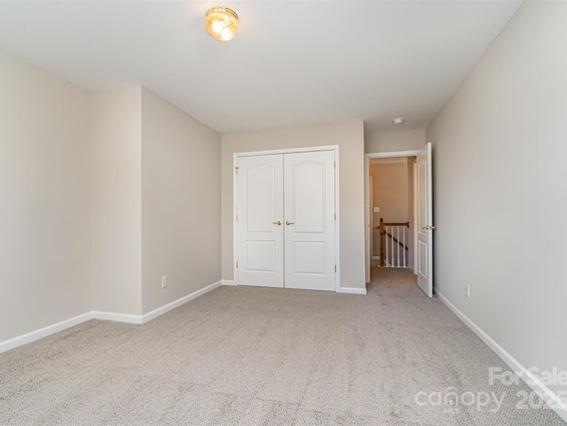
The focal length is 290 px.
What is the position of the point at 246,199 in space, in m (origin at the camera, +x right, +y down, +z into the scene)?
(-0.60, -0.21, 4.64)

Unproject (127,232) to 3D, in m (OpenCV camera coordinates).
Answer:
(-1.60, 0.20, 2.95)

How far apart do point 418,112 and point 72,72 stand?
12.8ft

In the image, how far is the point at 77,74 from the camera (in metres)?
2.69

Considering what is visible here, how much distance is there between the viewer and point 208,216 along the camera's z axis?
14.0 feet

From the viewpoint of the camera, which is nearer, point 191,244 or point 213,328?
point 213,328

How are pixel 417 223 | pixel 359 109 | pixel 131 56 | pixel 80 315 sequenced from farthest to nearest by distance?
pixel 417 223 → pixel 359 109 → pixel 80 315 → pixel 131 56

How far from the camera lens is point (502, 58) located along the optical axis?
2224 millimetres

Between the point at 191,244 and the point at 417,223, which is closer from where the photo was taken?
the point at 191,244

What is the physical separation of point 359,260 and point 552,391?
2.58m

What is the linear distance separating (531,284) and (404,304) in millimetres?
1852

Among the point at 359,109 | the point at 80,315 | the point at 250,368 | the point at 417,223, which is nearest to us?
the point at 250,368

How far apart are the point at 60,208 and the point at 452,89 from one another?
416 cm

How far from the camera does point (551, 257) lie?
169 centimetres

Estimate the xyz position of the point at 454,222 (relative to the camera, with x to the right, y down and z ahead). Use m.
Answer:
(1.88, 0.11, 3.34)

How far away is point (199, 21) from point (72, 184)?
6.68 ft

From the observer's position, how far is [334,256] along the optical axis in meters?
4.29

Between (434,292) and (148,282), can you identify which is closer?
(148,282)

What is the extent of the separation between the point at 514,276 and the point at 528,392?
0.69 m

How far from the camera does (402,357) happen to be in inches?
87.9

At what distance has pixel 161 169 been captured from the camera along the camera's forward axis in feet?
10.6

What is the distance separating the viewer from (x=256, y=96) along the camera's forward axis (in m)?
3.28

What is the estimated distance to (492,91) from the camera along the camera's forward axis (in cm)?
238
